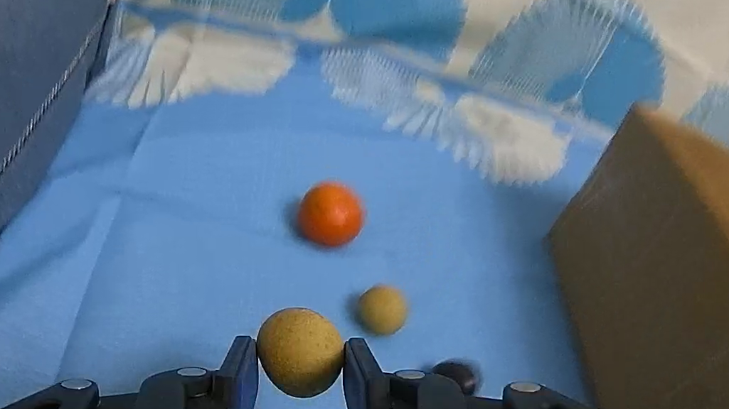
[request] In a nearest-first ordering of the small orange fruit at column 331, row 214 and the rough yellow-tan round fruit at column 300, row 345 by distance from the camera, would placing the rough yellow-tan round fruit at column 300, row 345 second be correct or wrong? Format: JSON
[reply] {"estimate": "wrong"}
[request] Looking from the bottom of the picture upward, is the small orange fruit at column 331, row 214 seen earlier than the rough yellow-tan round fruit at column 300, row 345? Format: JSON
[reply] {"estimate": "no"}
